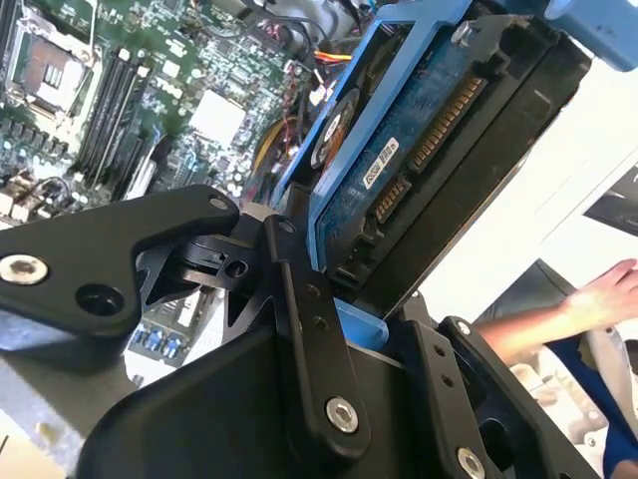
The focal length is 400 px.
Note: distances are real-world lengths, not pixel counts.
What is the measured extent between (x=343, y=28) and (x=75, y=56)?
26.7 centimetres

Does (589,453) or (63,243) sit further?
(589,453)

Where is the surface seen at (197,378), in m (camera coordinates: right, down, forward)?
(-0.021, 0.024, 0.068)

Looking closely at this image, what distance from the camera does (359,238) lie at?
4.14 inches

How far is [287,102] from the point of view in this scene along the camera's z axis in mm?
416

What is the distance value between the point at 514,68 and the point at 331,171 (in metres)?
0.065

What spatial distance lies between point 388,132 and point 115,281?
3.22 inches

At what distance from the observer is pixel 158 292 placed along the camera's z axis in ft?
0.330

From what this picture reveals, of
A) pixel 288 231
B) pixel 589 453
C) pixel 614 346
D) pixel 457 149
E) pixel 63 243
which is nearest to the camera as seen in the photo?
pixel 63 243

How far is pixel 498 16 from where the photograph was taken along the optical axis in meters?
0.090

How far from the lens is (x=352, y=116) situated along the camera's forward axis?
152 millimetres

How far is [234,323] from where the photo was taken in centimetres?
10.7

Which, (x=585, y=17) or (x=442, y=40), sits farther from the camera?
(x=442, y=40)

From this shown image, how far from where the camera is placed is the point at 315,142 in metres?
0.182

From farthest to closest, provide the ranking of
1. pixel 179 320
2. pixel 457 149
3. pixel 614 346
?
pixel 614 346 > pixel 179 320 > pixel 457 149

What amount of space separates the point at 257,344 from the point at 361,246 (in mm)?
40

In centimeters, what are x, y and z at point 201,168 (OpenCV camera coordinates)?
(-13.1, -7.9, 44.7)

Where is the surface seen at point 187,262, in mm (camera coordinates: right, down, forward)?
(-34, 7, 105)

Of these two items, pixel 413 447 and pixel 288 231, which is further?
pixel 288 231

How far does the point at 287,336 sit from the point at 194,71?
38.2cm

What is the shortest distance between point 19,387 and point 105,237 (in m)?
0.030

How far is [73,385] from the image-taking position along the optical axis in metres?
0.062

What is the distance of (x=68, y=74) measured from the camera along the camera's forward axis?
0.394 m
